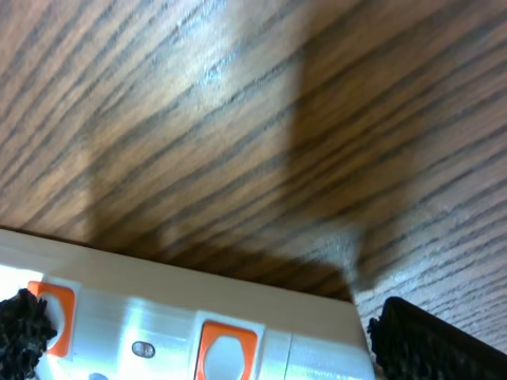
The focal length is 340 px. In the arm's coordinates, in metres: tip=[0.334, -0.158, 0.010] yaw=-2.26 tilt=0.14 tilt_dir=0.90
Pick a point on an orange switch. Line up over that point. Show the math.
Orange switch: at (226, 353)
Spot straight below the gripper: (215, 313)
Gap right in the image ≈ 0.004 m
Gap up in the image ≈ -0.007 m
Image right, in the arm's axes = (cos(yaw), sin(yaw)) = (cos(-2.26), sin(-2.26)) = (-0.636, -0.772)
Image up, in the arm's axes = (-sin(yaw), cos(yaw)) = (0.772, -0.636)
Move = gap right × image right + gap up × image up = 0.004 × (-0.636, -0.772) + (-0.007) × (0.772, -0.636) = (-0.008, 0.001) m
Goal = tip + move = (0.334, -0.158) + (-0.008, 0.001) = (0.326, -0.157) m
Length of the move = √((-0.008)² + 0.001²) = 0.008 m
Lined up already (within 0.02 m)? 0.008 < 0.02, so yes
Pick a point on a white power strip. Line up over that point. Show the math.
White power strip: at (156, 321)
Spot straight below the gripper: (215, 313)
Gap right in the image ≈ -0.016 m
Gap up in the image ≈ -0.001 m
Image right, in the arm's axes = (cos(yaw), sin(yaw)) = (cos(-2.26), sin(-2.26)) = (-0.636, -0.772)
Image up, in the arm's axes = (-sin(yaw), cos(yaw)) = (0.772, -0.636)
Move = gap right × image right + gap up × image up = -0.016 × (-0.636, -0.772) + (-0.001) × (0.772, -0.636) = (0.009, 0.013) m
Goal = tip + move = (0.334, -0.158) + (0.009, 0.013) = (0.343, -0.145) m
Length of the move = √(0.009² + 0.013²) = 0.016 m
Lined up already (within 0.02 m)? 0.016 < 0.02, so yes
